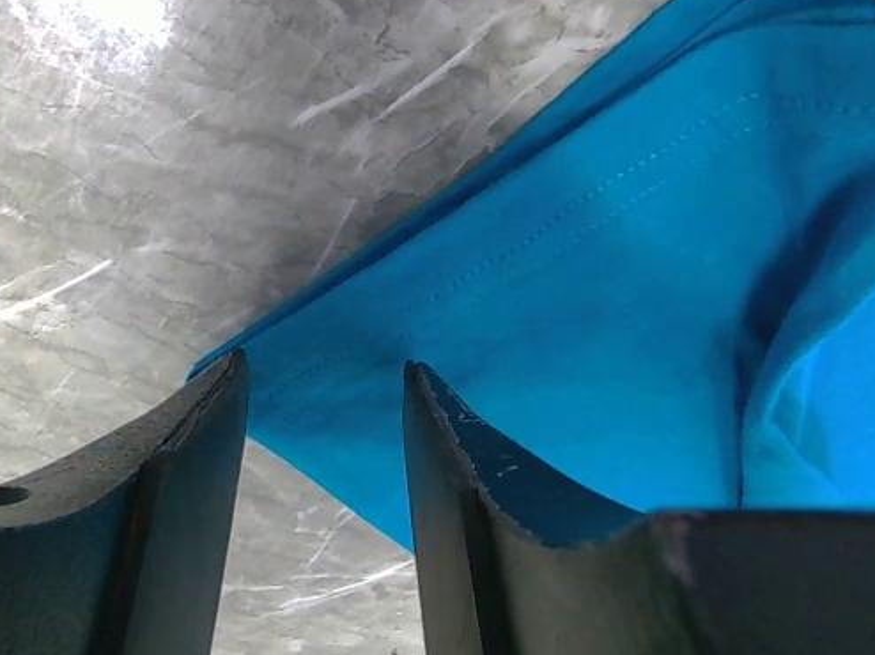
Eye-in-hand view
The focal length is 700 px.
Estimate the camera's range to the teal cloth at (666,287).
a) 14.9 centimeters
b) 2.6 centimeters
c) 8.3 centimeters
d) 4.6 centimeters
a
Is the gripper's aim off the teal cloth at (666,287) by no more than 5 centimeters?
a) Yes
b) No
b
